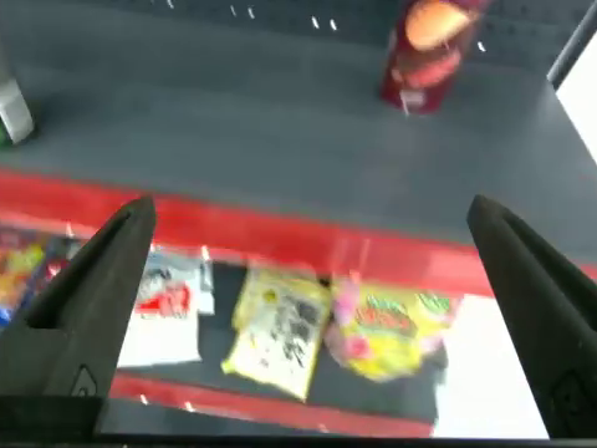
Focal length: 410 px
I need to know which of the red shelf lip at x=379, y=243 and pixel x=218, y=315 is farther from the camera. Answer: pixel x=218, y=315
